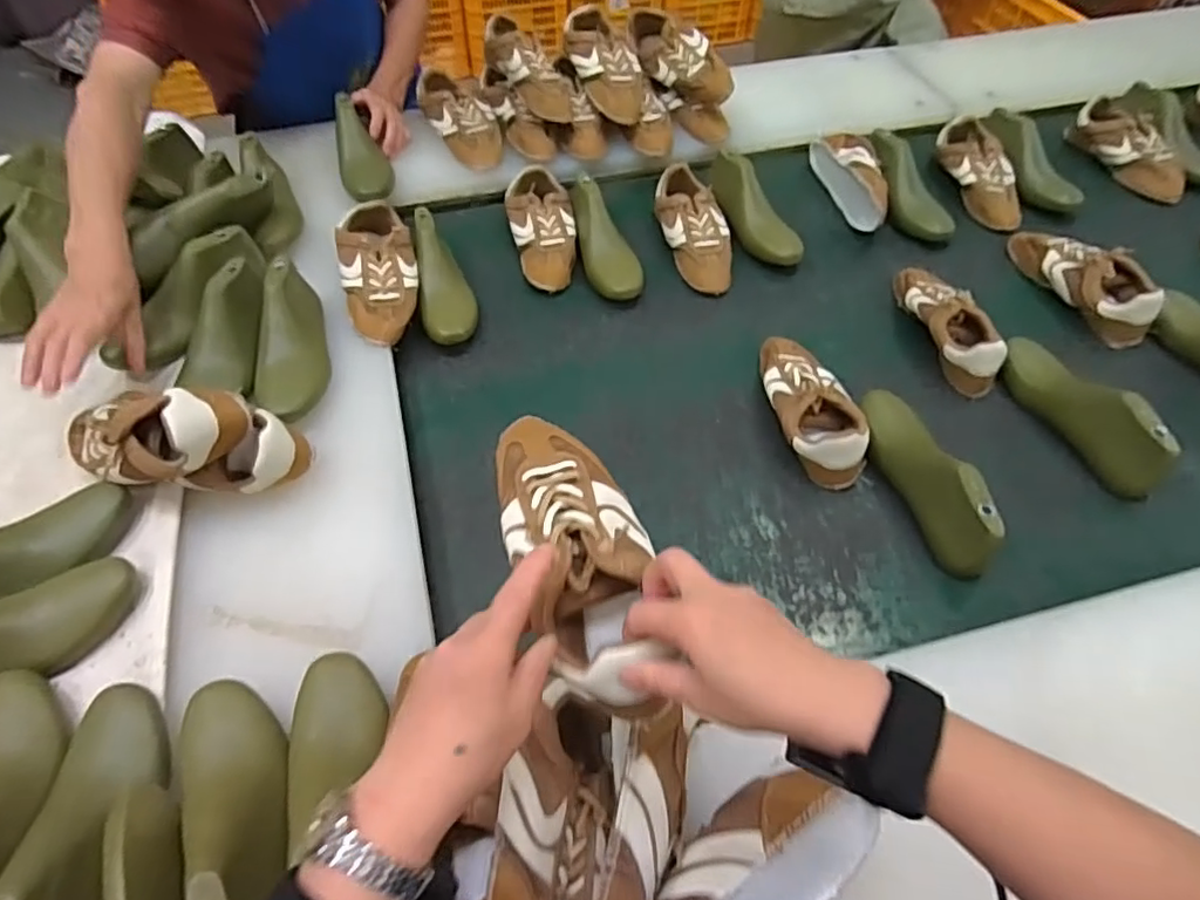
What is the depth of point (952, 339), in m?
0.842
